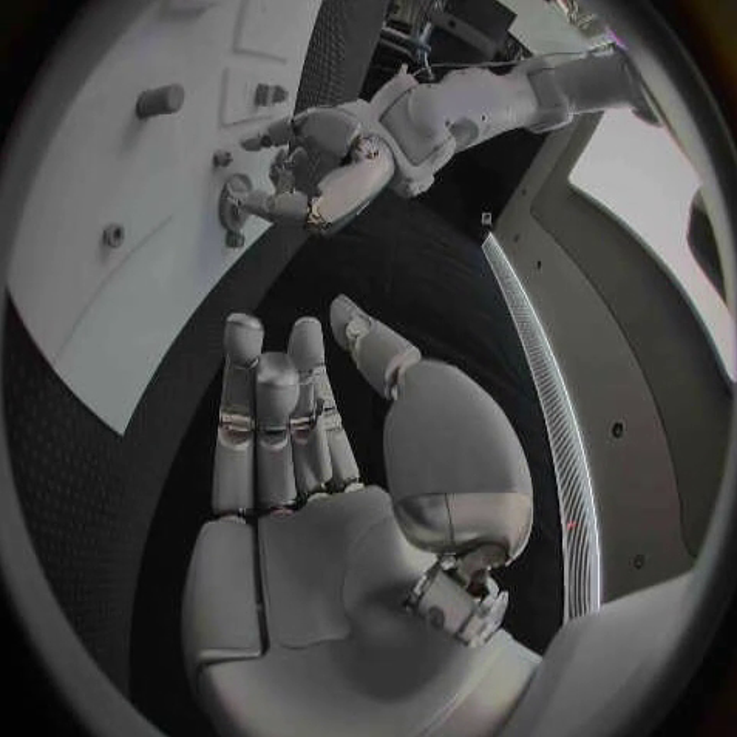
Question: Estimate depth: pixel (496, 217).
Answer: It's 104.2 inches away.

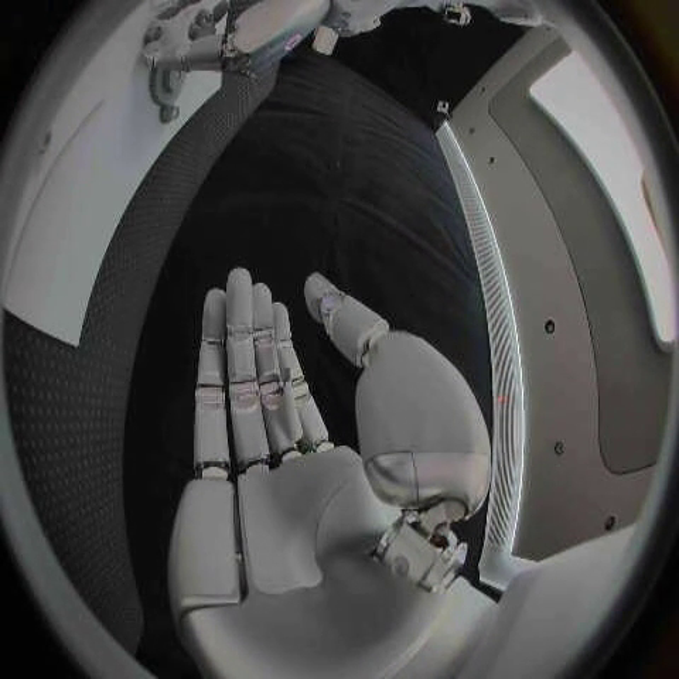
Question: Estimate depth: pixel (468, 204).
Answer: It's 74.6 inches away.

